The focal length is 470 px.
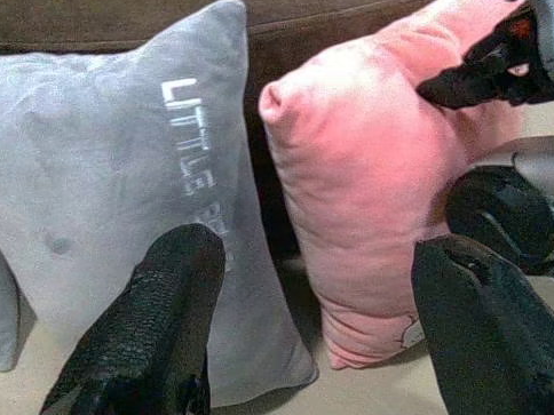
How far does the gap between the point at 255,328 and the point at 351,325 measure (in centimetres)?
13.6

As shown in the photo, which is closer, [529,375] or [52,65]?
[529,375]

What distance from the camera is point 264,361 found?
47.6 cm

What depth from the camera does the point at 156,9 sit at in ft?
1.24

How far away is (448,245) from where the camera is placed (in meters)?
0.09

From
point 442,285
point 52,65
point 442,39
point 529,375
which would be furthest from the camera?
point 442,39

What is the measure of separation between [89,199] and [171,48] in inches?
4.53

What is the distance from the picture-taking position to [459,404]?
7.9 centimetres

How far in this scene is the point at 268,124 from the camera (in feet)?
1.18

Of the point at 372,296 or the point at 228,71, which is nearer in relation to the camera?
the point at 228,71

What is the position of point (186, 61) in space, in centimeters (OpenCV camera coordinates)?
(-5.9, -9.5, 30.5)

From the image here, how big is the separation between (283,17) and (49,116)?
203 millimetres

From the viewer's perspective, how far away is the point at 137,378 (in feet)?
0.20

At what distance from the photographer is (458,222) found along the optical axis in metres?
0.39

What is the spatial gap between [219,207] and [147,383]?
286 mm

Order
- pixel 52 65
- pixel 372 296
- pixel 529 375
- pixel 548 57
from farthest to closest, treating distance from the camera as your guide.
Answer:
pixel 372 296 → pixel 52 65 → pixel 548 57 → pixel 529 375

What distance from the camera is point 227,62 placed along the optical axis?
31.5cm

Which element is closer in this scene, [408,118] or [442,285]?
[442,285]

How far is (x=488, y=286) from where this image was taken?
75 mm

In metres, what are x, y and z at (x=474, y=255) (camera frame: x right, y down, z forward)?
(0.036, 0.009, 0.084)

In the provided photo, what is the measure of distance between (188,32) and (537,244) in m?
0.28

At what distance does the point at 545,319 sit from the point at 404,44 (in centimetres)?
35.0

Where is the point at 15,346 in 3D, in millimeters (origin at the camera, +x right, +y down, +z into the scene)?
(-344, 184, 609)
